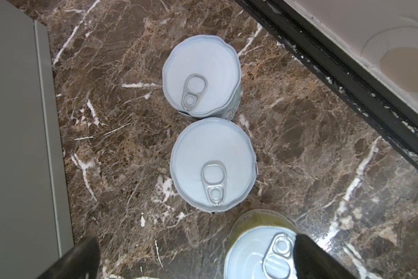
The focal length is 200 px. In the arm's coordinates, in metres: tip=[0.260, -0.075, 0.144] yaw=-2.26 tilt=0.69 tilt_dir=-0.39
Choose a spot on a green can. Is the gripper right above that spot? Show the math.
Green can: pixel (259, 268)
Where the gripper would land: (215, 214)
Error right in the image ~ 0.033 m
Error up in the image ~ -0.037 m
Image right, in the arm's axes = (cos(yaw), sin(yaw)) = (cos(-2.26), sin(-2.26)) = (-0.636, -0.772)
Image up, in the arm's axes = (-sin(yaw), cos(yaw)) = (0.772, -0.636)
Move = error right * image right + error up * image up = 0.033 * (-0.636, -0.772) + (-0.037) * (0.772, -0.636) = (-0.050, -0.002) m
Target = tip + move = (0.260, -0.075) + (-0.050, -0.002) = (0.210, -0.077) m
Length of the move = sqrt((-0.050)**2 + (-0.002)**2) = 0.050 m
Lined up (within 0.02 m)? 0.050 >= 0.02, so no
